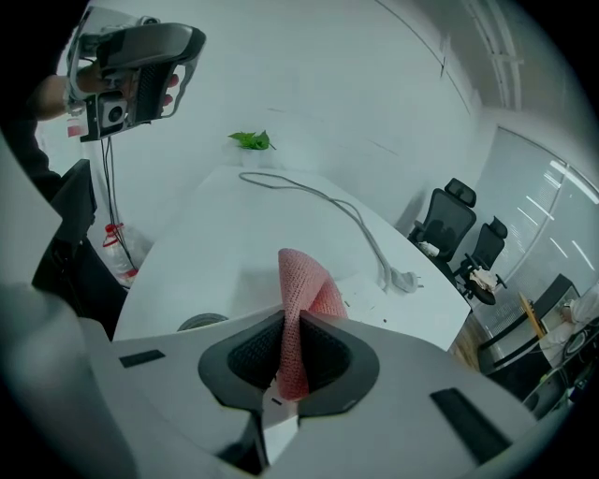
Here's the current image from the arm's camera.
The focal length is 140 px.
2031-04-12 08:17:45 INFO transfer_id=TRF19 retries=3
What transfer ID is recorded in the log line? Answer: The transfer ID is TRF19.
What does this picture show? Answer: A gripper holds a pink textured cloth over a white table in an office-like room.
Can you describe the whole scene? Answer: A gripper in the foreground pinches a pink cloth above a white table that has a grey cable and a green leafy plant on it. Another device is held up by a person at the upper left, near a plastic bottle with a red cap. Black office chairs stand by a glass partition on the right.
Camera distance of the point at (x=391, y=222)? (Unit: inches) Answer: 54.2 inches
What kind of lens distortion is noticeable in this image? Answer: Wide-angle fisheye distortion
